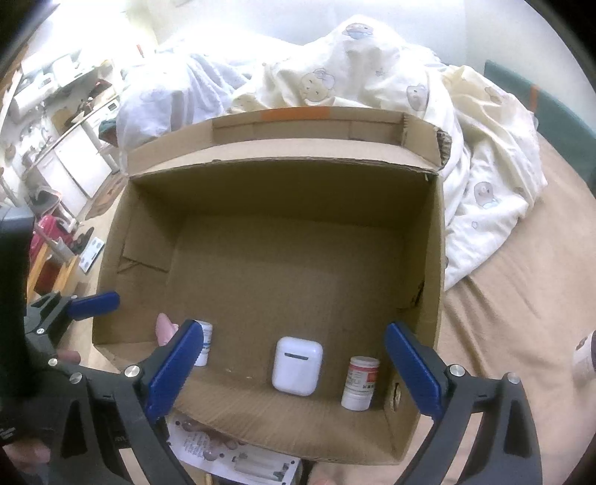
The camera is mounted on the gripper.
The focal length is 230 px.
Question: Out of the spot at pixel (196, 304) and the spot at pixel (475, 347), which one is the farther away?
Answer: spot at pixel (196, 304)

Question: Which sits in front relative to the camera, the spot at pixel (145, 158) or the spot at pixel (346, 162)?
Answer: spot at pixel (346, 162)

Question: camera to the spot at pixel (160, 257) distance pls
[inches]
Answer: 9.8

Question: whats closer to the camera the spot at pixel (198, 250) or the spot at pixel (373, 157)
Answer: spot at pixel (373, 157)

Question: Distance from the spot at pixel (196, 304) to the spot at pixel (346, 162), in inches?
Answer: 8.6

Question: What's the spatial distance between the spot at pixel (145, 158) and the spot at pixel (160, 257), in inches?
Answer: 4.8

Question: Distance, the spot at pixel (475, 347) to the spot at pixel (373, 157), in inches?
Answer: 8.5

